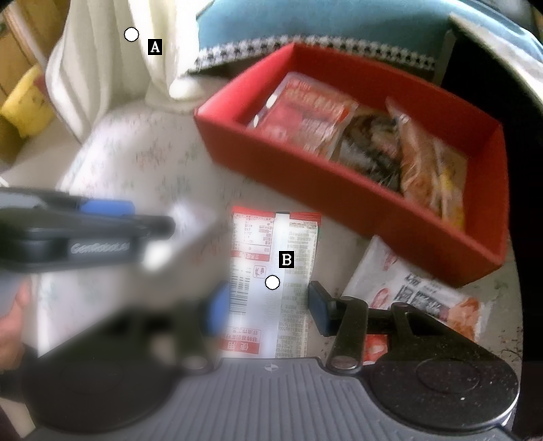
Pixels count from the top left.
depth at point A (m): 0.226
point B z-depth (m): 0.133
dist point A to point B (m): 0.363
